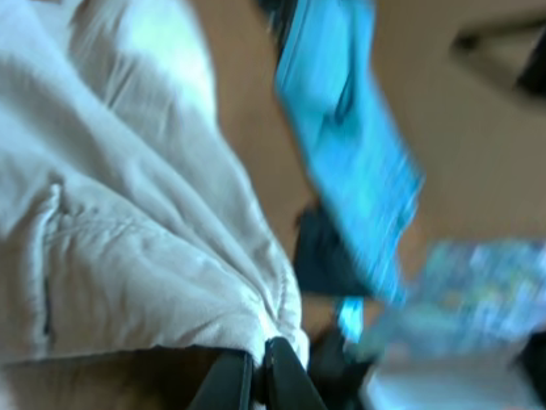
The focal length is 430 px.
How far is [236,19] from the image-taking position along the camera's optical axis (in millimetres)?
674

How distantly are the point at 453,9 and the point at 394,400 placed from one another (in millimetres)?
702

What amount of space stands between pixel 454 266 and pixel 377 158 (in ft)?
1.35

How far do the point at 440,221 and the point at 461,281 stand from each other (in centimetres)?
16.1

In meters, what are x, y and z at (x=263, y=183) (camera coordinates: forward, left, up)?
(0.673, 0.016, 0.034)

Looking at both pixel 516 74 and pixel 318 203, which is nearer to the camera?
pixel 516 74

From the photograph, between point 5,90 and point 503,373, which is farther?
point 503,373

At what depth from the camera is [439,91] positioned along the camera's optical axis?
2.901 ft

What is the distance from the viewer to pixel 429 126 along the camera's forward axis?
36.61 inches

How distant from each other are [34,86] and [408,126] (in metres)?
0.81

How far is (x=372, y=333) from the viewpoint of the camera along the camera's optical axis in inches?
34.13

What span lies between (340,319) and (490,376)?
368 mm

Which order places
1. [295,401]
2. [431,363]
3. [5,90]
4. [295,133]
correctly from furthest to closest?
[295,133] > [431,363] > [5,90] > [295,401]

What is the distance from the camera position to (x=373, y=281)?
2.586 ft

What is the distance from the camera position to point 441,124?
0.92 meters

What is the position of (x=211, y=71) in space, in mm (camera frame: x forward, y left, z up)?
(626, 91, 197)

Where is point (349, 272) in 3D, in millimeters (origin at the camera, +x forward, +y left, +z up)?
(768, -136, -121)

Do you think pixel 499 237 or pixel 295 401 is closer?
pixel 295 401

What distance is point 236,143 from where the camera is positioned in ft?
2.11

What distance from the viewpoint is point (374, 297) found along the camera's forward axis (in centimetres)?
80.5

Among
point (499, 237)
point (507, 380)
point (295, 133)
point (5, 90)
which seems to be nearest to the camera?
point (5, 90)

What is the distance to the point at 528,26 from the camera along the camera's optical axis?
0.32 meters

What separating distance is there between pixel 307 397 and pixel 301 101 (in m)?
0.70
